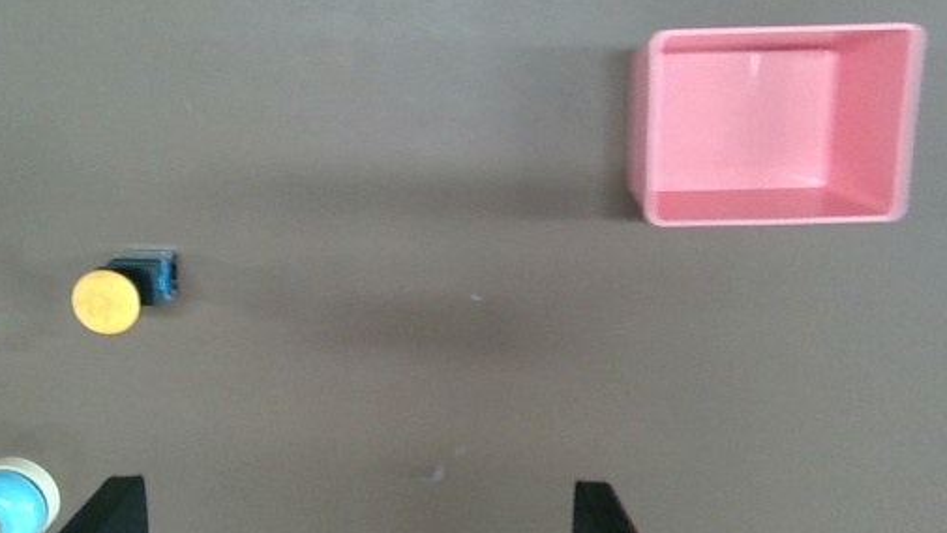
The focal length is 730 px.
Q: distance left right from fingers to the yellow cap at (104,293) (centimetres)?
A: 16.9 cm to the left
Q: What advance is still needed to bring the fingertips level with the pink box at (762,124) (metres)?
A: 0.317 m
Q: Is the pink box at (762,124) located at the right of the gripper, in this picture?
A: Yes
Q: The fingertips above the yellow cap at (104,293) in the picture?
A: No
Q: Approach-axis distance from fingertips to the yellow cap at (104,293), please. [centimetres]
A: 26.3 cm
